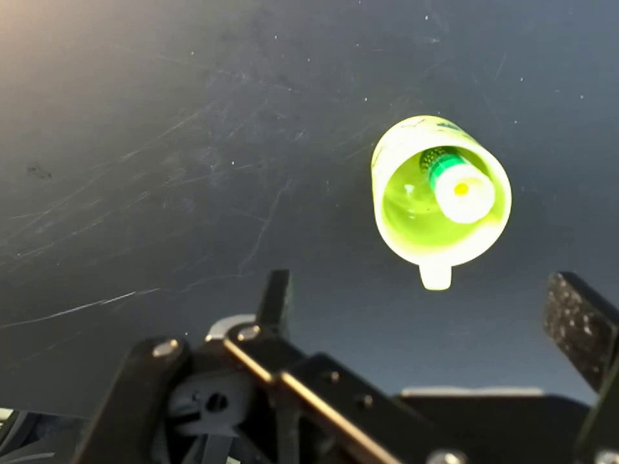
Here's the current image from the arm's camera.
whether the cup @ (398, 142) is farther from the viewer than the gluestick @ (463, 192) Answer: Yes.
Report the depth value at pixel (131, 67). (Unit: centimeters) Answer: Approximately 37.4 cm.
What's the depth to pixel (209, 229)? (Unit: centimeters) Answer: Approximately 42.4 cm.
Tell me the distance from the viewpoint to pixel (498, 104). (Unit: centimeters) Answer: Approximately 36.0 cm.
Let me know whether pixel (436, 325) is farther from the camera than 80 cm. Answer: No.
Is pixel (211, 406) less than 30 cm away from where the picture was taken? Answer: Yes.
